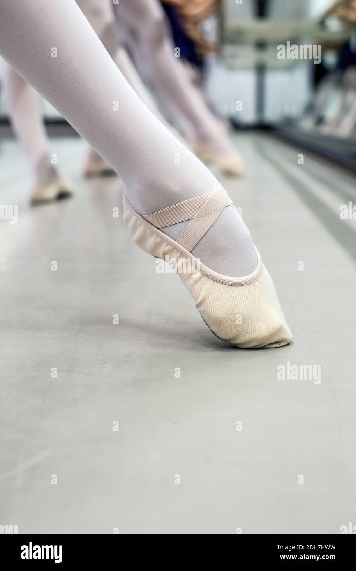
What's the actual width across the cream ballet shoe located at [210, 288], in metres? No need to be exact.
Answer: 0.07 metres
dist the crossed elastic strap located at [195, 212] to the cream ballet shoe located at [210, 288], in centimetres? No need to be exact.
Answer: 7 centimetres
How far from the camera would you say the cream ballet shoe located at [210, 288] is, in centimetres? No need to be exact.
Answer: 88 centimetres
